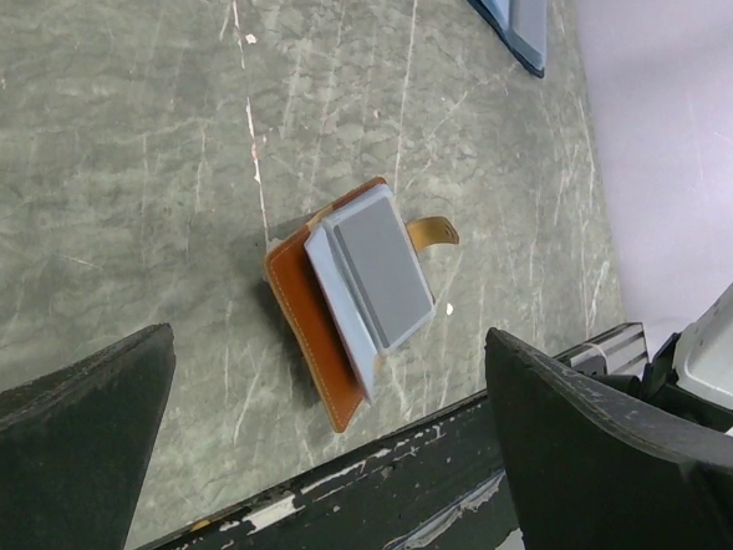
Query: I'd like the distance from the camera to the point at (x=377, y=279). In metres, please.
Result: 0.343 metres or so.
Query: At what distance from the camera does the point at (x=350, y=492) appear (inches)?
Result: It's 12.9 inches away.
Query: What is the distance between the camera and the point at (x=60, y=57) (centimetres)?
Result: Depth: 23.2 centimetres.
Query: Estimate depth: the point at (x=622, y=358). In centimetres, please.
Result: 71.5 centimetres from the camera.
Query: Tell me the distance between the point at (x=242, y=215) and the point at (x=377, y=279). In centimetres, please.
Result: Close to 9.6 centimetres.
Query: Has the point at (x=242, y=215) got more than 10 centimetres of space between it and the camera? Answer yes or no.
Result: yes
